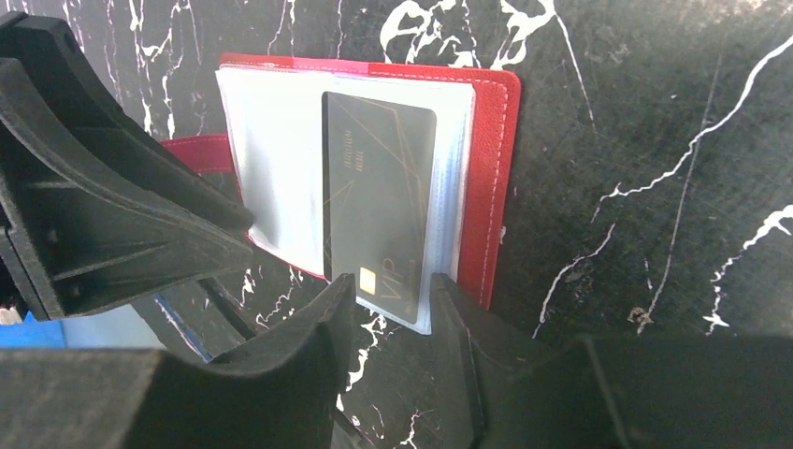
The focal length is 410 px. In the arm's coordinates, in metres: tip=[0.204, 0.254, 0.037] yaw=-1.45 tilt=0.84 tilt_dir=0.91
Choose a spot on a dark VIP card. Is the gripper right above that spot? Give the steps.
Dark VIP card: pixel (378, 131)
Going straight down, the gripper lands at: (414, 267)
Offset right in the image ~ -0.017 m
Offset up in the image ~ 0.051 m
Image right, in the arm's axes = (cos(yaw), sin(yaw)) = (cos(-1.45), sin(-1.45)) = (0.121, -0.993)
Image up, in the arm's axes = (-sin(yaw), cos(yaw)) = (0.993, 0.121)
Move = offset right * image right + offset up * image up = -0.017 * (0.121, -0.993) + 0.051 * (0.993, 0.121) = (0.049, 0.023) m
Goal = tip + move = (0.204, 0.254) + (0.049, 0.023) = (0.253, 0.277) m
Length of the move = sqrt(0.049**2 + 0.023**2) = 0.054 m
Lined up (within 0.02 m)? 0.054 >= 0.02, so no
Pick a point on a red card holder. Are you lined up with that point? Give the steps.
Red card holder: pixel (202, 152)
Going straight down, the gripper lands at: (414, 267)
Offset right in the image ~ -0.142 m
Offset up in the image ~ 0.035 m
Image right, in the arm's axes = (cos(yaw), sin(yaw)) = (cos(-1.45), sin(-1.45)) = (0.121, -0.993)
Image up, in the arm's axes = (-sin(yaw), cos(yaw)) = (0.993, 0.121)
Move = offset right * image right + offset up * image up = -0.142 * (0.121, -0.993) + 0.035 * (0.993, 0.121) = (0.018, 0.145) m
Goal = tip + move = (0.204, 0.254) + (0.018, 0.145) = (0.222, 0.399) m
Length of the move = sqrt(0.018**2 + 0.145**2) = 0.146 m
Lined up (within 0.02 m)? 0.146 >= 0.02, so no
